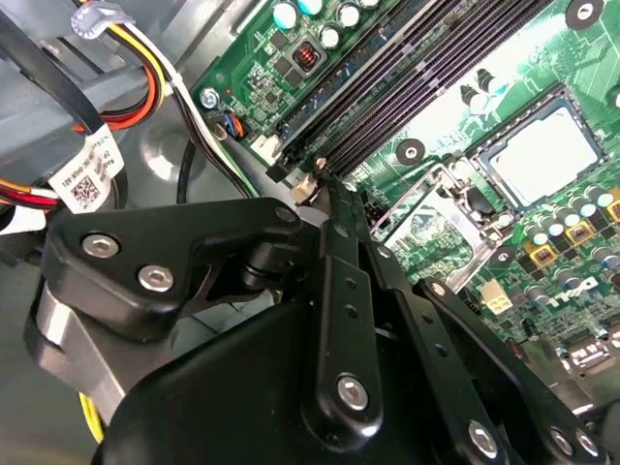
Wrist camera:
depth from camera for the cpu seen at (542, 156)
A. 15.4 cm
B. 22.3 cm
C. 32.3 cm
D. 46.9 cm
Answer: A
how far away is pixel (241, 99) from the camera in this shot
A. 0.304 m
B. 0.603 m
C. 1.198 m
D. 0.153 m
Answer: D
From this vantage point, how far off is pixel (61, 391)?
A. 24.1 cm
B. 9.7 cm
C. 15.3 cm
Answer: C
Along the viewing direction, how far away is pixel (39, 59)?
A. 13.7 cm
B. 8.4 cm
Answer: B
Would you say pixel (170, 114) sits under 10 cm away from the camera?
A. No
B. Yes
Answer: A
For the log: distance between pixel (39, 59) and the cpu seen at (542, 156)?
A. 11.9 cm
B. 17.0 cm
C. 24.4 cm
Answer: B
